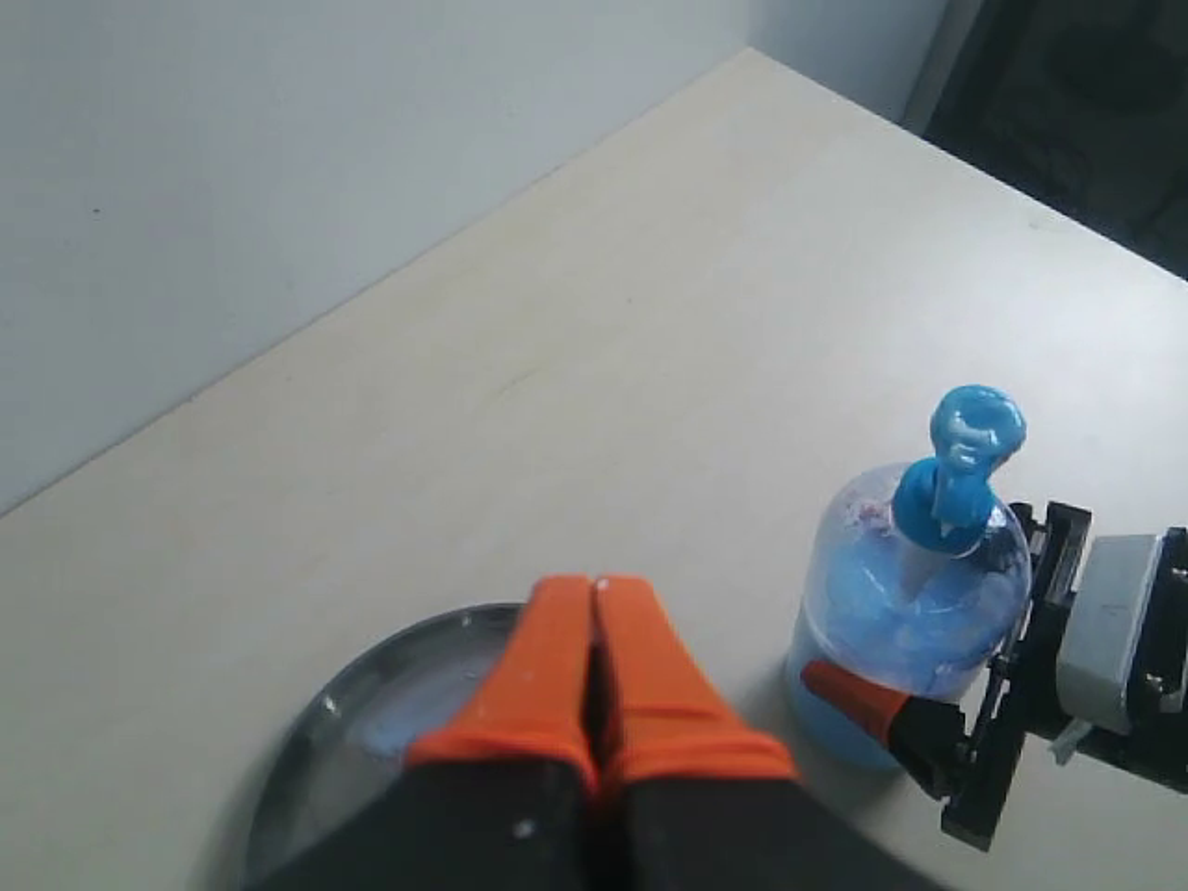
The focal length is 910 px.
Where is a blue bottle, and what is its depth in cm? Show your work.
Pixel: (917, 583)
Opposite edges: (827, 508), (1004, 634)
Span in the image = √((1004 − 827)² + (634 − 508)²) = 217 px
Real span ≈ 9.2 cm
Distance from the camera = focal length × real span ÷ span in the image = 910 × 9.2 ÷ 217 = 38.6 cm
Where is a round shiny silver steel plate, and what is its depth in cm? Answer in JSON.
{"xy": [340, 756], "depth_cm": 48.3}
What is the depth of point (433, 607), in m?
0.540
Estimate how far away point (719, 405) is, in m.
0.645
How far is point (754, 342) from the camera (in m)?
0.684
